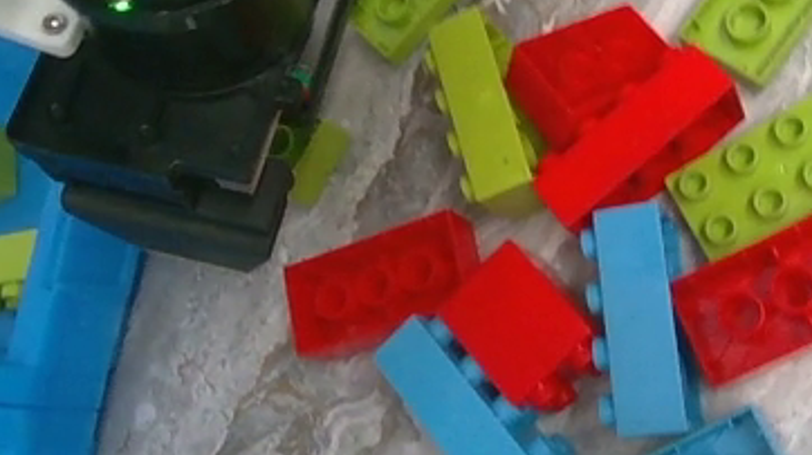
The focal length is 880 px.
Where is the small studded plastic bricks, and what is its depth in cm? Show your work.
Pixel: (620, 236)
Edges: (630, 207), (659, 433)
Size in the image = sqrt((659 - 630)^2 + (433 - 207)^2) = 228 px
Physical size ≈ 6.3 cm
Depth = focal length * physical size / size in the image = 880 * 6.3 / 228 = 24.3 cm
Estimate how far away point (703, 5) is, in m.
0.280
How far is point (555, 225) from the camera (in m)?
0.292
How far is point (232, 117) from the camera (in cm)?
22.0
